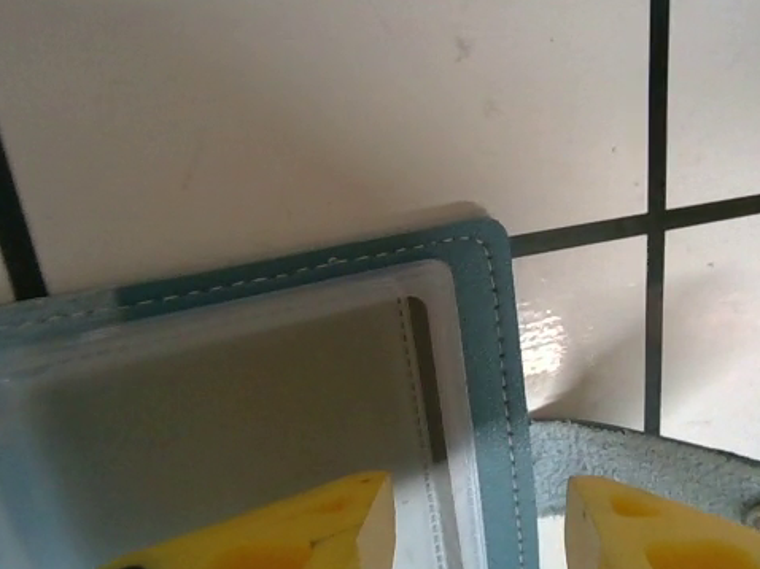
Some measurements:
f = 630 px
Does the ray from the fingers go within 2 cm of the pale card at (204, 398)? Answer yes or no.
No
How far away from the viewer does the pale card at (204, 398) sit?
About 9.4 cm
